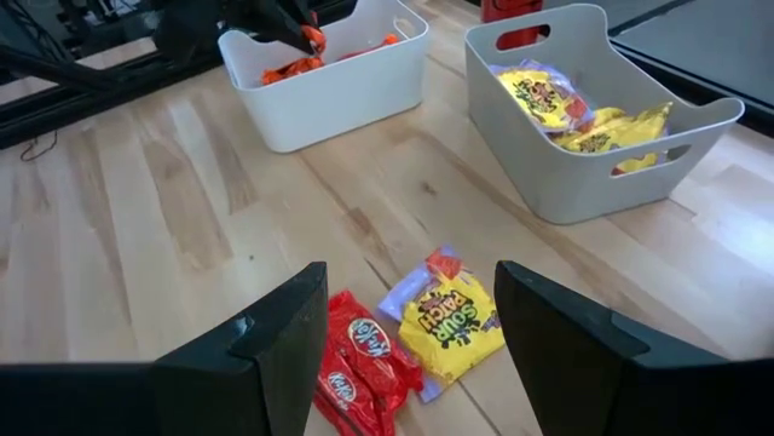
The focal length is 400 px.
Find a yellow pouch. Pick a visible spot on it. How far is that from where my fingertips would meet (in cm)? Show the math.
Where the fingertips would meet: at (422, 283), depth ≈ 10.9 cm
Yellow pouch: at (450, 332), depth ≈ 25.4 cm
Ahead = object depth - fingertip depth = 25.4 - 10.9 = 14.5 cm
Right of the fingertips ≈ 3.2 cm
Down from the fingertips ≈ 5.6 cm
Distance = √(ahead² + right² + down²) = √(14.5² + 3.2² + 5.6²) = 15.9 cm
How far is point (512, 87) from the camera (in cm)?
34.1
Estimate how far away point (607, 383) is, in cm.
6.5
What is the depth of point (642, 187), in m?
0.289
